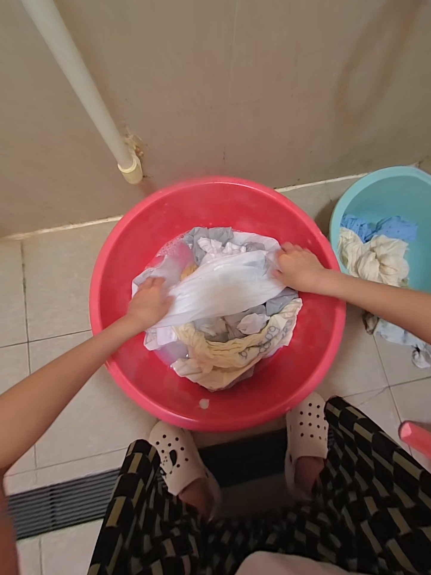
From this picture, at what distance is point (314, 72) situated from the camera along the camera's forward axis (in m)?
0.363

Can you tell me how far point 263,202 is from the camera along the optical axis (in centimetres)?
48.8

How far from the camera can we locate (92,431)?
57.4cm

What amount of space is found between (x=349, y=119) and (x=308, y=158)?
0.114 meters

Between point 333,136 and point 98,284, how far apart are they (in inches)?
24.53

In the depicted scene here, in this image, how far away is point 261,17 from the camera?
0.938 ft

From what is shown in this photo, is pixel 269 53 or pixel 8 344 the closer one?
pixel 269 53

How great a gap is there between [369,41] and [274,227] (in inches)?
12.74

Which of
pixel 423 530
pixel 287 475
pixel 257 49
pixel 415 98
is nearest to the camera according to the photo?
pixel 423 530

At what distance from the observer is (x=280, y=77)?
14.34 inches

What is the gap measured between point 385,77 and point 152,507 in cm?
84.4

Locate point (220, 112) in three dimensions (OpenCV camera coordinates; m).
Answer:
(0.010, -0.326, 0.407)

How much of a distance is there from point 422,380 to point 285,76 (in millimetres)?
805

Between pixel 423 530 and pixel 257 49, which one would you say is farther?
pixel 257 49

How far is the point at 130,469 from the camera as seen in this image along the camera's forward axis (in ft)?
1.081

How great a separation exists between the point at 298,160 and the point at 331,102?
152mm

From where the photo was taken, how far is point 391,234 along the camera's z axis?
545mm

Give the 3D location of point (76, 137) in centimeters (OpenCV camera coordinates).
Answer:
(-26.1, -28.0, 40.8)

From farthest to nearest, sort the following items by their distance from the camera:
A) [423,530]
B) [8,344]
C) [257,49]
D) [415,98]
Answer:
[8,344] > [415,98] > [257,49] > [423,530]

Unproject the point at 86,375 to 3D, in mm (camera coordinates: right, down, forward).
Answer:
(-177, 121, 299)

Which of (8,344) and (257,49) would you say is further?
(8,344)

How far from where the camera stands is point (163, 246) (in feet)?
1.974

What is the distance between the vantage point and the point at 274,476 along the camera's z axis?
0.553m
